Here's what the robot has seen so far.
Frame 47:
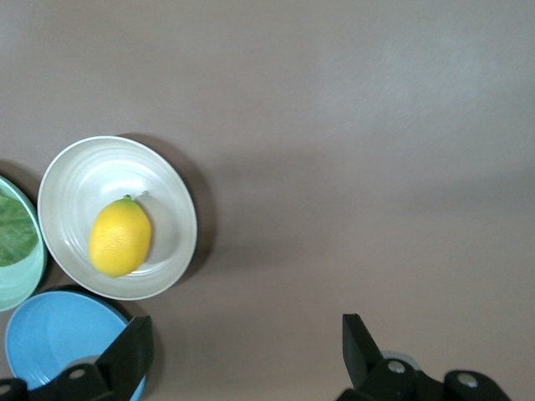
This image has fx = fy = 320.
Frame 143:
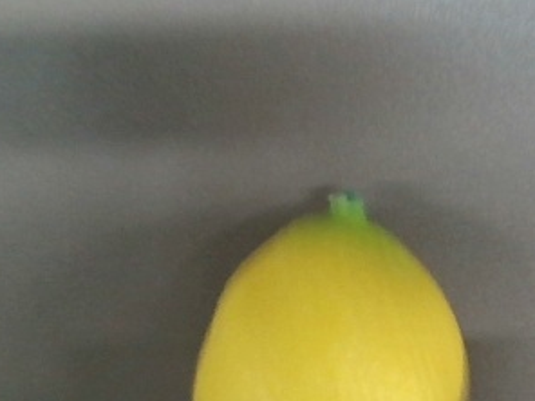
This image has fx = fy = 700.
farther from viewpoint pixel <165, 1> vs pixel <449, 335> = pixel <165, 1>
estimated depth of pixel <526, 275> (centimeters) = 19
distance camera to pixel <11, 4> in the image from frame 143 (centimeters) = 19
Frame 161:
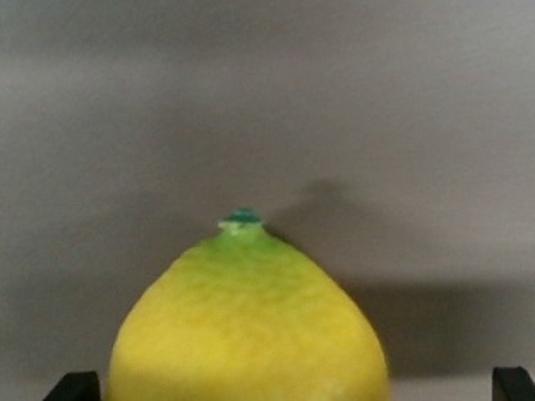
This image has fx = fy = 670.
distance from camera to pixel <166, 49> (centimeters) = 14
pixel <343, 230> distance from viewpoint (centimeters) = 16
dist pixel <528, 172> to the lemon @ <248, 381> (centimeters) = 8
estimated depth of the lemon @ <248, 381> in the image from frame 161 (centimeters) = 12
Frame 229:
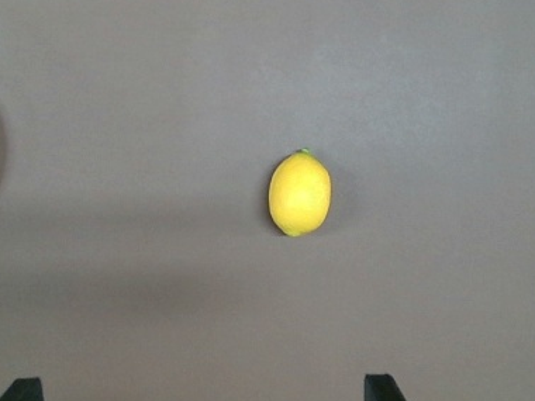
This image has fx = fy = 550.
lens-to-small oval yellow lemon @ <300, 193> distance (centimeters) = 55
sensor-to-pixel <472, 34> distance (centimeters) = 60
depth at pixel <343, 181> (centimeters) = 61
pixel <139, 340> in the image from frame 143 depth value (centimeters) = 21
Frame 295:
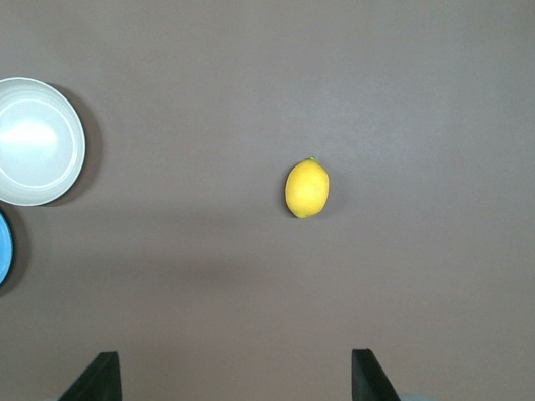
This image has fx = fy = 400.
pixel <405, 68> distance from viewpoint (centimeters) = 61
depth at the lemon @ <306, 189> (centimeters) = 57
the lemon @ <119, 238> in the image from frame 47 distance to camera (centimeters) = 34
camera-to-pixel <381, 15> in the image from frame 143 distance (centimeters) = 18
